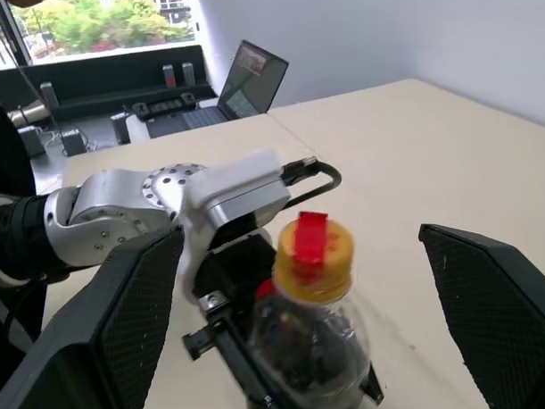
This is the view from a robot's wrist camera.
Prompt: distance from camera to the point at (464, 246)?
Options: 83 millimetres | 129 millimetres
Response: 83 millimetres

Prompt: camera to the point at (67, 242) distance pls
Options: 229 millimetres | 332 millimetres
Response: 229 millimetres

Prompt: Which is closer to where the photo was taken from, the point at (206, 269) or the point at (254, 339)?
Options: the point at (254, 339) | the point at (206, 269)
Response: the point at (254, 339)

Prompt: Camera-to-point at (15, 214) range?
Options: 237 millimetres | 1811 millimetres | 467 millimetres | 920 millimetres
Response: 237 millimetres

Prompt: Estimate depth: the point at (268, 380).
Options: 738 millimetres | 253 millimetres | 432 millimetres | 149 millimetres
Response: 149 millimetres

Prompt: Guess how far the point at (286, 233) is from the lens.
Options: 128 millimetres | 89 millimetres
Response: 128 millimetres

